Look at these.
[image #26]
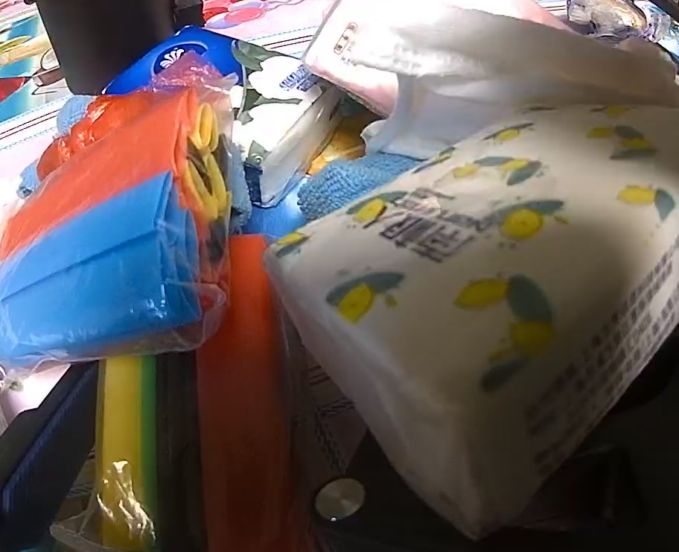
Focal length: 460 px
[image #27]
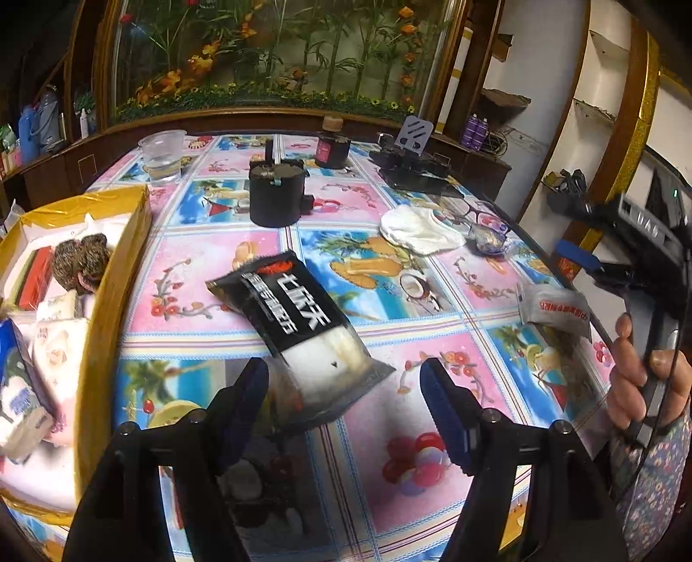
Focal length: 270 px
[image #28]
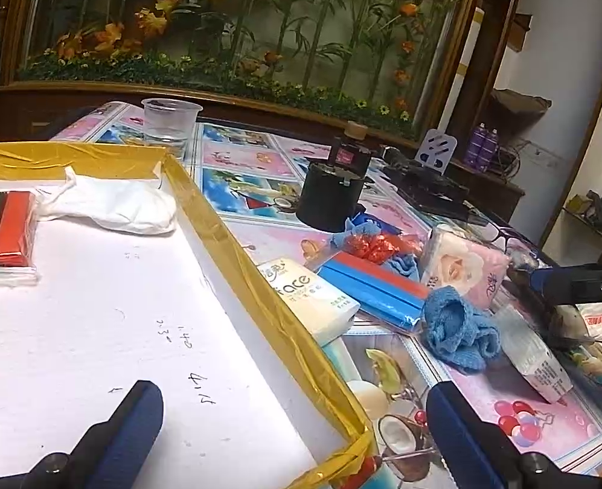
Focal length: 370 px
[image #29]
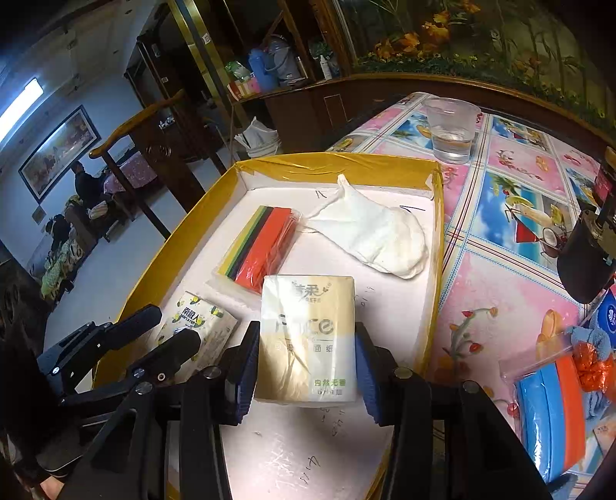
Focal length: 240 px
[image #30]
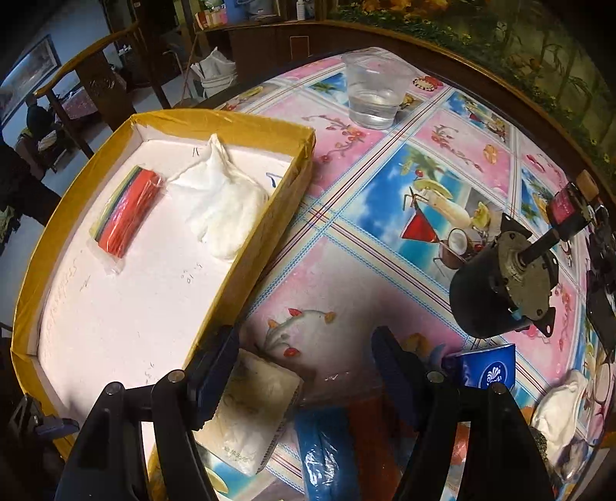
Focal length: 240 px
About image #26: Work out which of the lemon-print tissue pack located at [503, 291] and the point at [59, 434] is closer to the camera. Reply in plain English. Comparing the lemon-print tissue pack located at [503, 291] with the point at [59, 434], the nearer to the camera is the lemon-print tissue pack located at [503, 291].
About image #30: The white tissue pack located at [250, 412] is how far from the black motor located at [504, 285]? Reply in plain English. distance from the black motor located at [504, 285] to the white tissue pack located at [250, 412] is roughly 5.8 inches
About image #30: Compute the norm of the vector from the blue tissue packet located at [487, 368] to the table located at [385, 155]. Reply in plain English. From the blue tissue packet located at [487, 368] to the table located at [385, 155] it is 7.9 inches.
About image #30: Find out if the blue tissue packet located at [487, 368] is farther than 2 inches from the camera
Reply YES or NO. YES
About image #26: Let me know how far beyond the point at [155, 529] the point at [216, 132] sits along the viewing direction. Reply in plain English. The front-to-back separation from the point at [155, 529] back to the point at [216, 132] is 1.1 inches.
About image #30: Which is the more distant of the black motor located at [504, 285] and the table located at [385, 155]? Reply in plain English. Depth comparison of the black motor located at [504, 285] and the table located at [385, 155]: the farther is the table.
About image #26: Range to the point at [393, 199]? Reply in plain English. The distance from the camera to the point at [393, 199] is 2.8 inches.
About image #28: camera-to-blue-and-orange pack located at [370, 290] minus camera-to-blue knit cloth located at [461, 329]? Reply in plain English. From the viewpoint, the blue-and-orange pack located at [370, 290] is farther than the blue knit cloth located at [461, 329] by approximately 1.7 inches.
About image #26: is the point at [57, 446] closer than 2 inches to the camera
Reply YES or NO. NO
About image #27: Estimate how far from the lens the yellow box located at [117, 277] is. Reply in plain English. The yellow box located at [117, 277] is at a depth of 5.8 inches.
